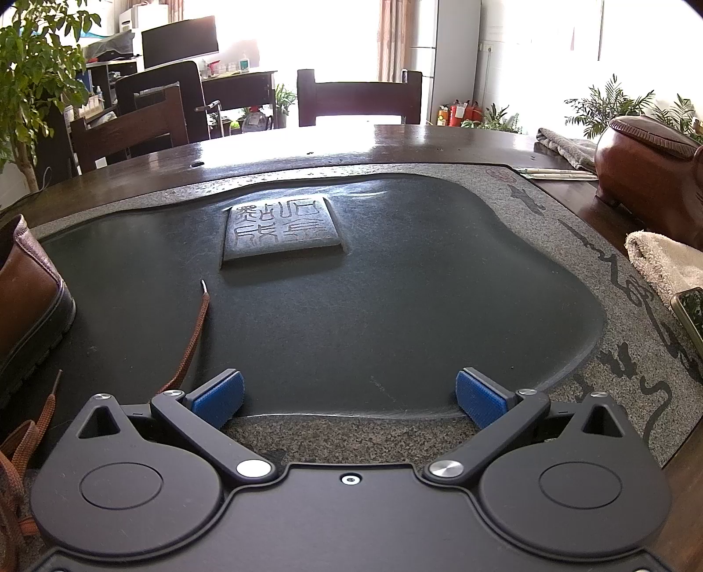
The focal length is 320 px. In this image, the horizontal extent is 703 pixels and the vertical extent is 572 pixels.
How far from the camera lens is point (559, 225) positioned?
289 millimetres

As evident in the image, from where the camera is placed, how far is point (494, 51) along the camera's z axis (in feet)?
7.868

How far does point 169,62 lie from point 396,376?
2.352 m

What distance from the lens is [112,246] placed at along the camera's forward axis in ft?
0.830

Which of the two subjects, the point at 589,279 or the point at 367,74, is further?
the point at 367,74

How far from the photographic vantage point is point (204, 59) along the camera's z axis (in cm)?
171.3

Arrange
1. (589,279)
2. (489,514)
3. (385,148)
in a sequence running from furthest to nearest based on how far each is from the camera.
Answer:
1. (385,148)
2. (589,279)
3. (489,514)

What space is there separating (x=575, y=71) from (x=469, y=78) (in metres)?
1.305

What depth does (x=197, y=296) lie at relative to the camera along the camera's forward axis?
20.2 cm

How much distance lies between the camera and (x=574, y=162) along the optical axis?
479 millimetres

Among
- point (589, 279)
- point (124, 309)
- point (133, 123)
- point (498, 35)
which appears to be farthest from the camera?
point (498, 35)

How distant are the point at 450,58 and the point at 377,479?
350.5 cm

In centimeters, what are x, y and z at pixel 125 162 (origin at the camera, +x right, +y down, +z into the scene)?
(-44.6, -23.6, 47.6)

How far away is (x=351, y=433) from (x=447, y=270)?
137mm

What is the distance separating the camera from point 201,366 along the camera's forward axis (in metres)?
0.159

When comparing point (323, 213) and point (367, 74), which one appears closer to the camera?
point (323, 213)

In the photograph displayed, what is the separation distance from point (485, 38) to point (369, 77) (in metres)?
1.371

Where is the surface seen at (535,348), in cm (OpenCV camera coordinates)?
(11.1, 4.0, 16.9)

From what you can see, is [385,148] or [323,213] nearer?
[323,213]

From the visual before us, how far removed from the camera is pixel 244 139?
1.626ft

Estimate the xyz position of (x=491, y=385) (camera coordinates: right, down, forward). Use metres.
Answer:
(0.050, 0.037, 0.104)

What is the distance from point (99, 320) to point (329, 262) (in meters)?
0.183

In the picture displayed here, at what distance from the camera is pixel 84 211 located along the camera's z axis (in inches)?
12.61
